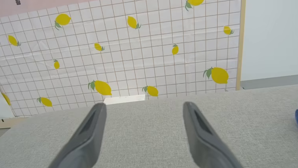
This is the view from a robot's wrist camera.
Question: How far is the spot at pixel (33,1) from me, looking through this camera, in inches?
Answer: It's roughly 33.0 inches from the lens.

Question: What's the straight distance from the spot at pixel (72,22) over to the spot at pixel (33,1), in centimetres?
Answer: Estimated: 18.9 centimetres.

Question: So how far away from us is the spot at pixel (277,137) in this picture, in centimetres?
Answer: About 29.5 centimetres from the camera.

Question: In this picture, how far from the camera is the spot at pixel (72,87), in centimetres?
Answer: Estimated at 100.2 centimetres.

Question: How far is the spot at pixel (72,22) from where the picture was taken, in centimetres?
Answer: Somewhere near 87.1 centimetres.

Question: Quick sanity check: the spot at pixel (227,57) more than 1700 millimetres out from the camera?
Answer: no

